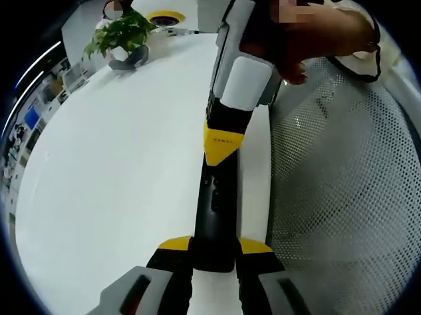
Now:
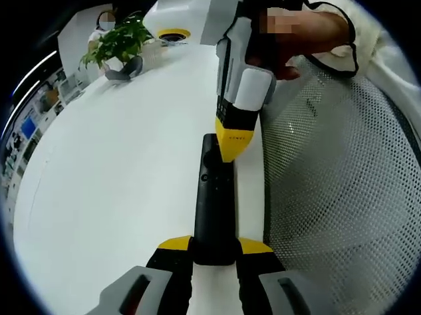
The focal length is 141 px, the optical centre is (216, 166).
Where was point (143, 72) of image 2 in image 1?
[149, 62]
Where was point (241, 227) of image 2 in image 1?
[243, 227]
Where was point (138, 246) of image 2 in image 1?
[139, 244]
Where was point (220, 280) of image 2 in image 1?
[220, 282]
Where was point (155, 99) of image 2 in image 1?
[160, 90]
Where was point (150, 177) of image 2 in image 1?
[152, 173]
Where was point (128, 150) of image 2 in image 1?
[130, 144]
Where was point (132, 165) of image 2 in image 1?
[134, 160]
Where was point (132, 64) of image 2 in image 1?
[138, 54]
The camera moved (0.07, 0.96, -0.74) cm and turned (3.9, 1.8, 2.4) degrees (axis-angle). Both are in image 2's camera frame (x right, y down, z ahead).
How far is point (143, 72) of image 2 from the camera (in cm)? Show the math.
Same point in image 1: (149, 62)
Lens distortion: too large to triangulate
Estimated depth ≈ 42.4 cm
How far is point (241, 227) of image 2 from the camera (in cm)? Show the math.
Same point in image 1: (243, 227)
Lens distortion: too large to triangulate
Estimated depth ≈ 12.9 cm
